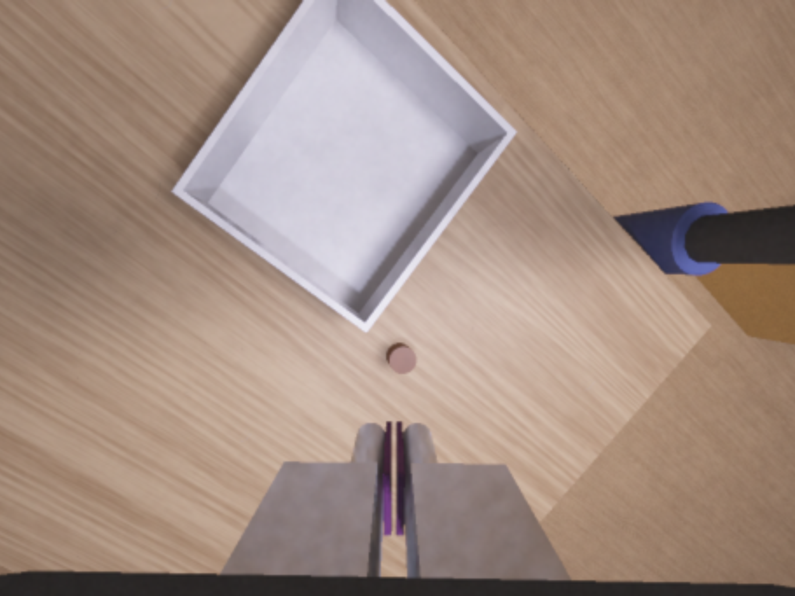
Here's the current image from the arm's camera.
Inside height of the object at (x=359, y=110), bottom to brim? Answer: 73 mm.
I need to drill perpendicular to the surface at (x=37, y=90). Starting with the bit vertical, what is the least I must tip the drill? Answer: 0 degrees.
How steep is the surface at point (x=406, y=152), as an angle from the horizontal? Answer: 0 degrees.
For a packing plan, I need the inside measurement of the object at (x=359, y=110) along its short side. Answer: 196 mm.
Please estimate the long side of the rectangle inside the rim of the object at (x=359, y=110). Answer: 225 mm.
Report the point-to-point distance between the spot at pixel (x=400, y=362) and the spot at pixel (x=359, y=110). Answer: 275 mm.
